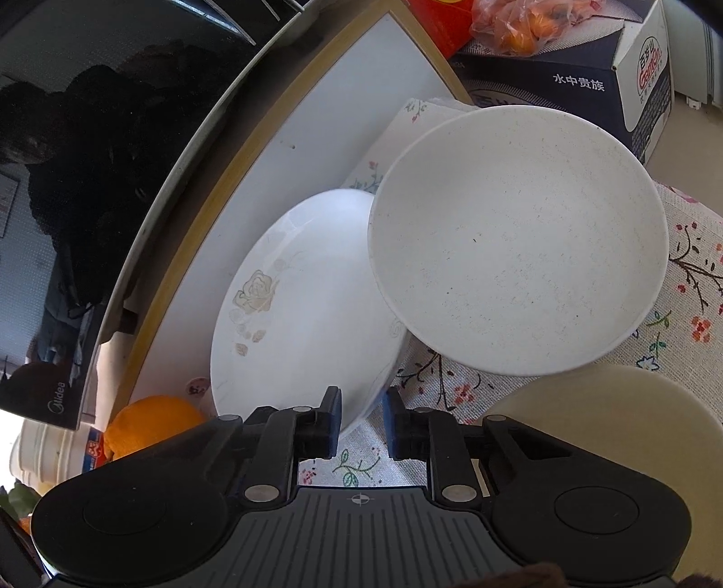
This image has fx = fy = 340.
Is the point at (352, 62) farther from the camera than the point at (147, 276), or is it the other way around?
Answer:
the point at (147, 276)
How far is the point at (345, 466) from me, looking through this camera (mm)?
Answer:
172 mm
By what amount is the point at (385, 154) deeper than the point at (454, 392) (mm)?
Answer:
79 mm
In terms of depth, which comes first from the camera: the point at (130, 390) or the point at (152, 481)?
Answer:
the point at (152, 481)
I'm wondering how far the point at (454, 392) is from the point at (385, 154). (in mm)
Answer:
174 mm
